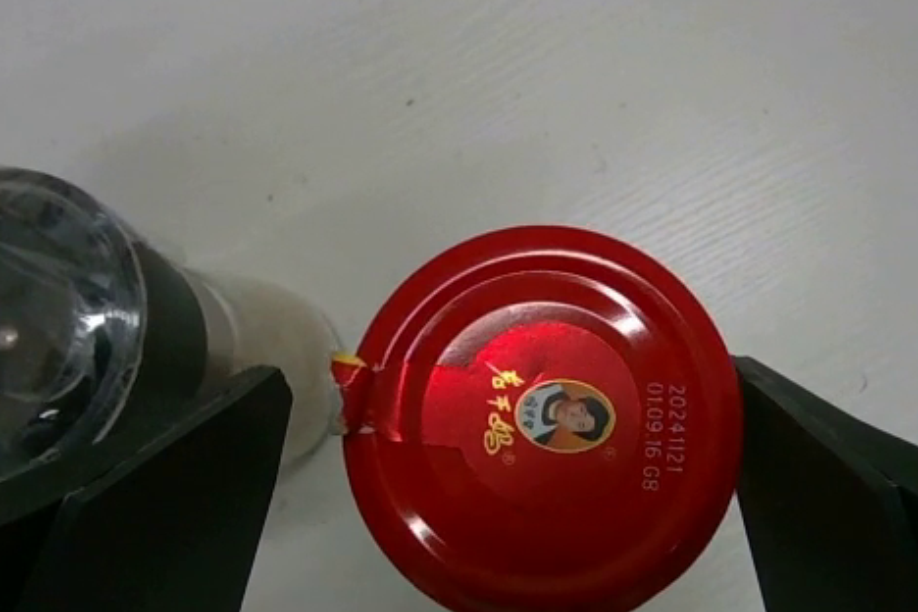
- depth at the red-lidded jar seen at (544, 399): 0.126 m
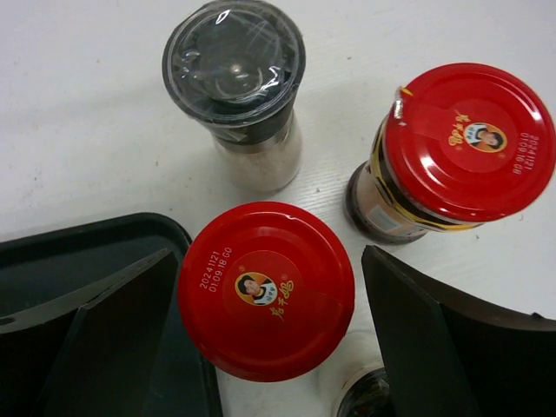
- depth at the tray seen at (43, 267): 0.267 m
